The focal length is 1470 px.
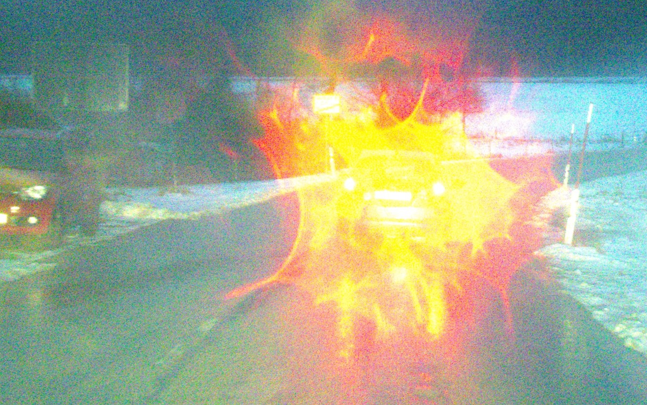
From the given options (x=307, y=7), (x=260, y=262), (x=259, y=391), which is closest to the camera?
(x=259, y=391)

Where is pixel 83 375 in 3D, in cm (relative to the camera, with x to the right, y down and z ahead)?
(-155, 111, 954)

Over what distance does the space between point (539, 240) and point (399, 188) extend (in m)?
4.20

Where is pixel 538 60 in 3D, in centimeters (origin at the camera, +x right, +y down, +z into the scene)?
(352, -230, 2403)

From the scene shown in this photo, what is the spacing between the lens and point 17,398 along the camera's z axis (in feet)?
28.5

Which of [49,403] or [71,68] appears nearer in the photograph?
[49,403]

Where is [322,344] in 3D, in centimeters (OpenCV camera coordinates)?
(-1, 111, 1159)

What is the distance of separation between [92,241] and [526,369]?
11.6 meters

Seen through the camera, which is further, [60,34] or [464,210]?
[60,34]

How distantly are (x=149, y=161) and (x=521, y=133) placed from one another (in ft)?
123

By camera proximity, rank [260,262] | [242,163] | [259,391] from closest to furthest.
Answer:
[259,391]
[260,262]
[242,163]

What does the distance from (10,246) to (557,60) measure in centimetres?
963

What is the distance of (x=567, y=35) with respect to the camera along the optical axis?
2371 centimetres

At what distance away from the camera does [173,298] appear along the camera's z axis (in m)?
14.1

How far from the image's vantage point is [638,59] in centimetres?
2357

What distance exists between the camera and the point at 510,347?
11991 mm

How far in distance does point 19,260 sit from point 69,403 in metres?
10.9

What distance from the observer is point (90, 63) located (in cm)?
2764

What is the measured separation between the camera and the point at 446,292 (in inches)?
807

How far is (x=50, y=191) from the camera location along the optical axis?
64.1ft

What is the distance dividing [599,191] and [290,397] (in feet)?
51.2

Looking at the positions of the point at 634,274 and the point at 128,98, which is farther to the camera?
the point at 128,98

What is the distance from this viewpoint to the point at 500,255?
2389 cm
